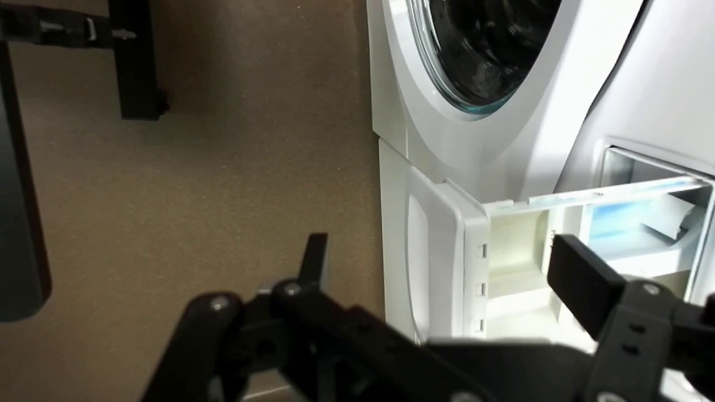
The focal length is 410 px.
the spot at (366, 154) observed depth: 40.5 in
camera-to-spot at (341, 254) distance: 43.8 in
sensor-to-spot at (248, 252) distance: 41.1 in
